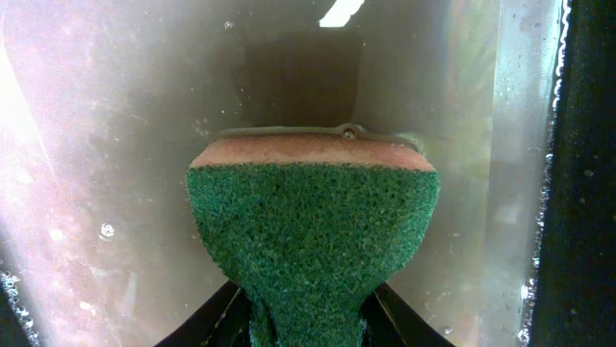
(1) Give the depth of the surface at (516, 223) relative to the camera. Use m. Return JSON.
Solution: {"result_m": 0.099}
(2) Give the depth of the surface at (361, 149) relative to the camera. Use m. Return JSON.
Solution: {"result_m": 0.073}
(3) Give the depth of the surface at (306, 118) relative to the camera. Use m. Return JSON.
Solution: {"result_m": 0.088}
(4) Give the depth of the surface at (228, 117) relative to the camera. Use m. Return JSON.
Solution: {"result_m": 0.087}
(5) Give the depth of the surface at (141, 221) relative to the camera. Use m. Return JSON.
Solution: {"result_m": 0.097}
